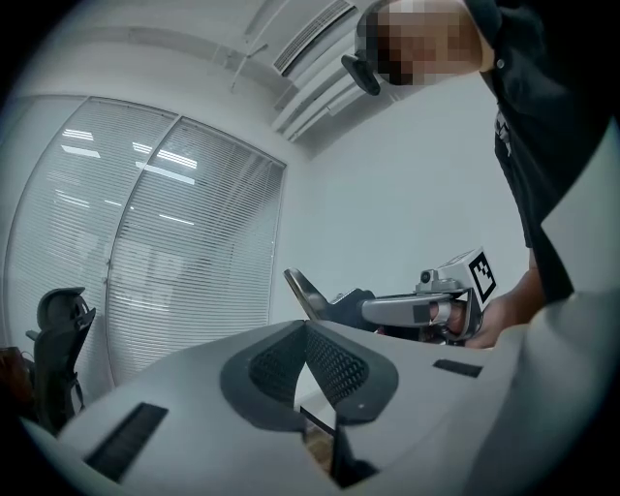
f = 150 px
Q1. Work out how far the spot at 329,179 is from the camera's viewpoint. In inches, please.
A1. 49.1 in

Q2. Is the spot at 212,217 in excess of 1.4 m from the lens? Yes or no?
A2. no

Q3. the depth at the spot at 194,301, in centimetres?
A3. 72.0 cm

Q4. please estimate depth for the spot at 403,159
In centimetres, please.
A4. 77.9 cm

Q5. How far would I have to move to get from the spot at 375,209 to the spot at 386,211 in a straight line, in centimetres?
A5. 7.5 cm

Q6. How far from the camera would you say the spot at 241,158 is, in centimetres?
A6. 103.9 cm

